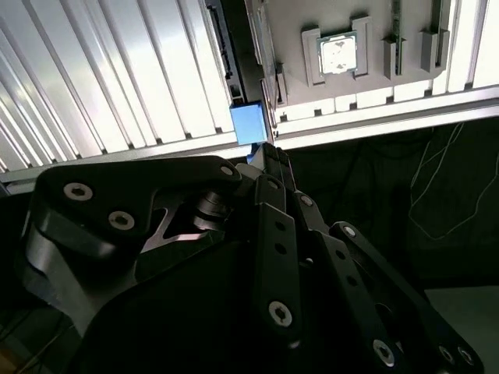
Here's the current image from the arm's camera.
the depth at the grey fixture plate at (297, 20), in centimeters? I'd estimate 29.6 centimeters.
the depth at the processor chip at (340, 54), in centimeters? I'd estimate 30.0 centimeters.
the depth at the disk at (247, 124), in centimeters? I'd estimate 20.0 centimeters.
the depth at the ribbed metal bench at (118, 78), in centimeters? I'd estimate 34.9 centimeters.
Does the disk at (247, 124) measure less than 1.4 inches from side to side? yes
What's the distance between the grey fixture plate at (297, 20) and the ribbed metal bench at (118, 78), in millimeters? Somewhere around 206 millimeters.
